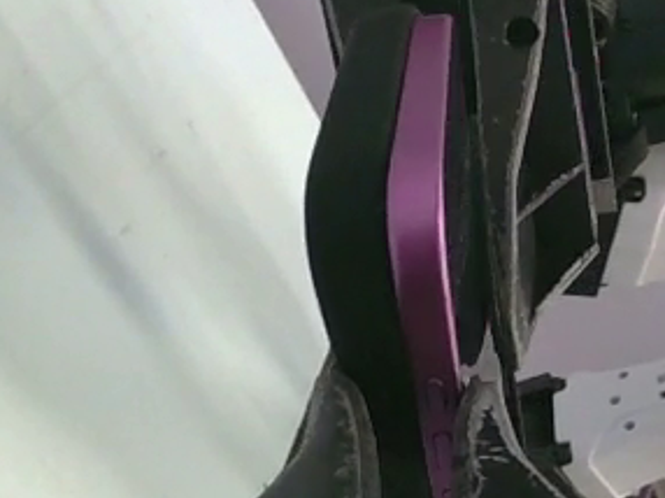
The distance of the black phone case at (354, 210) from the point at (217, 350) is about 38.6 centimetres.
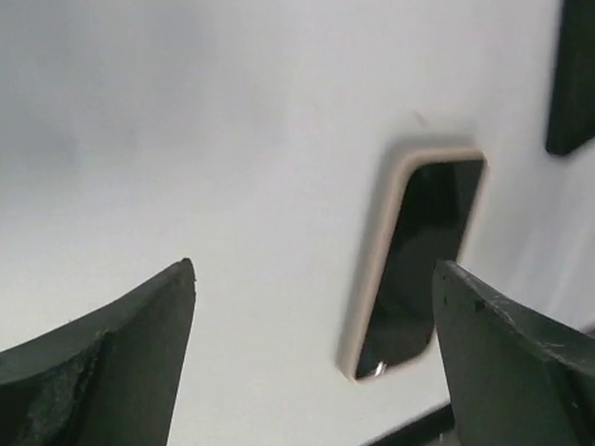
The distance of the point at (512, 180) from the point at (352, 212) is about 14.0 centimetres.
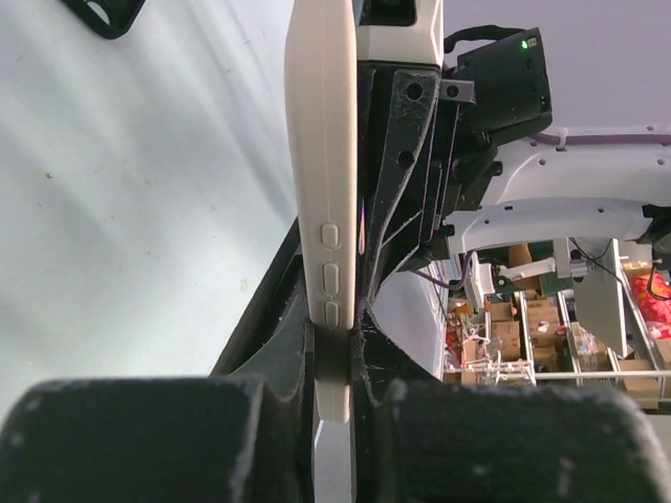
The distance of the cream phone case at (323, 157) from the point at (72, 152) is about 23.2 centimetres.
